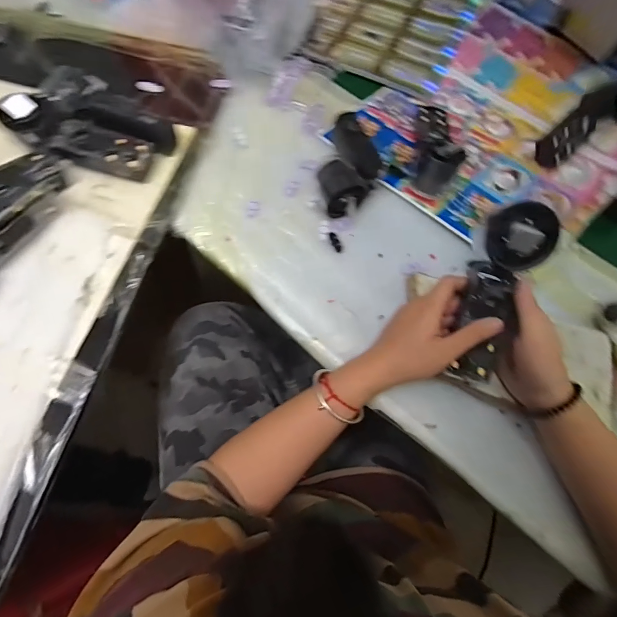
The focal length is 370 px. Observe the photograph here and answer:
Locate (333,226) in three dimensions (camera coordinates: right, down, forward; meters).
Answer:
(0.031, -0.102, 0.460)

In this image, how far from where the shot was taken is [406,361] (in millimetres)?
352

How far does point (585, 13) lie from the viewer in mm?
616

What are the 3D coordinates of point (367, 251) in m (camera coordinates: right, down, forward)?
(0.072, -0.070, 0.450)

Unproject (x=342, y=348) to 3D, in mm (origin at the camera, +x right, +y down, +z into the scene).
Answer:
(37, 43, 402)

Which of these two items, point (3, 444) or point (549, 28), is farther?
point (549, 28)

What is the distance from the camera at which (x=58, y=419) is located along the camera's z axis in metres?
0.347

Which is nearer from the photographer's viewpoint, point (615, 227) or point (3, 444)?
point (3, 444)

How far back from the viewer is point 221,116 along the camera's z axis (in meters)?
0.513

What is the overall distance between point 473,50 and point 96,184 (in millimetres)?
652

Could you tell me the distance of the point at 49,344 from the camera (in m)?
0.367

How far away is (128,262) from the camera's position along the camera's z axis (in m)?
0.413

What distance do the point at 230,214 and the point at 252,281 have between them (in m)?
0.101

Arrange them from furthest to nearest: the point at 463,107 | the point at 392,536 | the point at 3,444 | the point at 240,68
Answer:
the point at 463,107
the point at 240,68
the point at 392,536
the point at 3,444

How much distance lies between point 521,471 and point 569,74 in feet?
2.157

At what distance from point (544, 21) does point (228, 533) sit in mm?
949

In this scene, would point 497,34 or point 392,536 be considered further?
point 497,34

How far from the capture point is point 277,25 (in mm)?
515

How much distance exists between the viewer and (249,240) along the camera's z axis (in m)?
0.448

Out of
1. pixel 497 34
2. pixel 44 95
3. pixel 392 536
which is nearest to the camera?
pixel 392 536

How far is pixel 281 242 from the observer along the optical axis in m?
0.452

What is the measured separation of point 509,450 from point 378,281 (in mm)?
225

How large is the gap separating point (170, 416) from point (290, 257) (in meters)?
0.258
